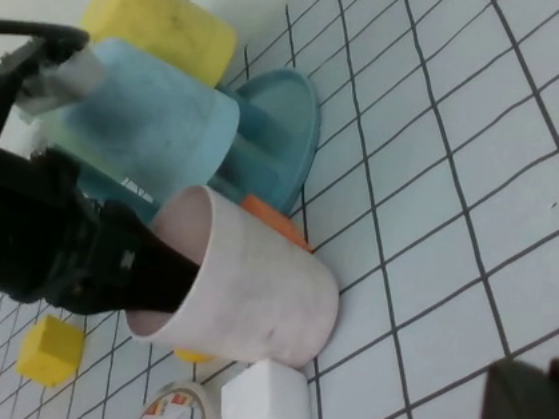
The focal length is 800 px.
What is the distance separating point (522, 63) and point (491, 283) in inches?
4.44

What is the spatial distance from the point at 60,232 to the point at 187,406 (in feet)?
0.48

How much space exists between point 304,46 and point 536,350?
30.9 cm

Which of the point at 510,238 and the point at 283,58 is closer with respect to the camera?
the point at 510,238

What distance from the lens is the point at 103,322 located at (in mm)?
571

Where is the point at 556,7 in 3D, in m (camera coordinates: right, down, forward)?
(0.127, -0.093, 0.384)

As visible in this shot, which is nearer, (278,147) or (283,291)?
(283,291)

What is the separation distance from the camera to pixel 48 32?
34.2 centimetres

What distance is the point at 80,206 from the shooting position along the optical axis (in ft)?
1.09

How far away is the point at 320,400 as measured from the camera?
1.205 ft

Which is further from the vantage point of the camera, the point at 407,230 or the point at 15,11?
the point at 15,11

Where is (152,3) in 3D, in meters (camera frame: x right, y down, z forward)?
(-0.076, -0.124, 0.477)

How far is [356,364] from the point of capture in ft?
1.19

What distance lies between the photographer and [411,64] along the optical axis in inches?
17.58

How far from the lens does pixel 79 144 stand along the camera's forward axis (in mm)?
437

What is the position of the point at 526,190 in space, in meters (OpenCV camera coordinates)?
(0.100, -0.008, 0.341)

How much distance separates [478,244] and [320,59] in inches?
8.65

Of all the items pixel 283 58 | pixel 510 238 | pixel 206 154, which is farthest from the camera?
pixel 283 58

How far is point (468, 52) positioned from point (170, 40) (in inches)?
6.83

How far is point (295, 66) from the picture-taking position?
0.55 m

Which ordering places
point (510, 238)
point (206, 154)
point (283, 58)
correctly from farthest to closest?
point (283, 58) → point (206, 154) → point (510, 238)

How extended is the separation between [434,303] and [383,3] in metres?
0.23

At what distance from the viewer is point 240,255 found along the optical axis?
1.126ft
